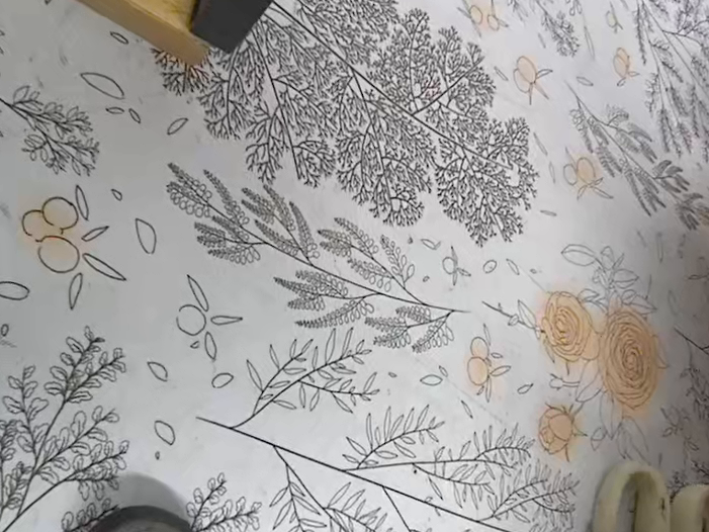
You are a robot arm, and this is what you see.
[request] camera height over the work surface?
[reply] The camera is at 18.0 cm.
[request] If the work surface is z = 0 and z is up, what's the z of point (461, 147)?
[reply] It's 0.0 cm up.
